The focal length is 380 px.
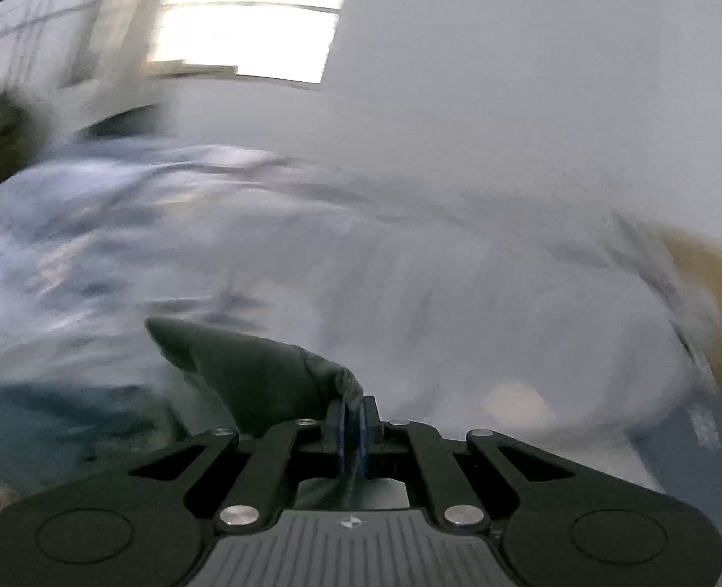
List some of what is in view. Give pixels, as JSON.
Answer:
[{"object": "dark grey-green garment", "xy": [258, 366]}]

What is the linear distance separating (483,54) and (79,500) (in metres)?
1.23

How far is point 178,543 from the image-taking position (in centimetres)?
4.4

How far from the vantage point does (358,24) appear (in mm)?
910

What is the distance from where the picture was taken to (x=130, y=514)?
0.05 m

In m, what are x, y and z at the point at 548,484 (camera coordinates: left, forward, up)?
(-0.036, 0.061, -0.036)

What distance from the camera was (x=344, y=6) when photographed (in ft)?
2.91

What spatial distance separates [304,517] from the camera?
0.06 m

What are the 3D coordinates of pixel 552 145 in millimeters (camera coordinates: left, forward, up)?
(-600, 1031, 469)

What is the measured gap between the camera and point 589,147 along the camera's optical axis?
1.03 metres

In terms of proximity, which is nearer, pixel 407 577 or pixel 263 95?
pixel 407 577

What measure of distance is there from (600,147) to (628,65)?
353 mm

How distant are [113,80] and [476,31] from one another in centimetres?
106.9

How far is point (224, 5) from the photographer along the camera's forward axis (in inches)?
34.52

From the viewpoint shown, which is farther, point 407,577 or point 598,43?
point 598,43

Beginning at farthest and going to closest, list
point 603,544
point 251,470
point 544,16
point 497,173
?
point 544,16 → point 497,173 → point 251,470 → point 603,544

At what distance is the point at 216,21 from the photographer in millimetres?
890
